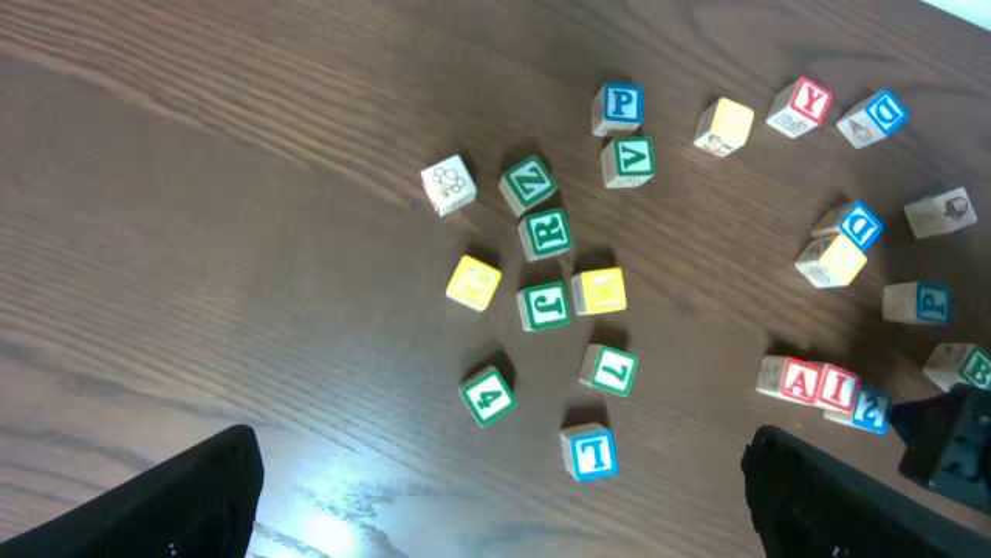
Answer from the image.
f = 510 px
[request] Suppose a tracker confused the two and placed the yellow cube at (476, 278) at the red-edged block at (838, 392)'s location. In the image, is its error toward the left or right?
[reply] Right.
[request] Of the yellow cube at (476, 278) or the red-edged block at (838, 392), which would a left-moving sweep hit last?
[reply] The yellow cube.
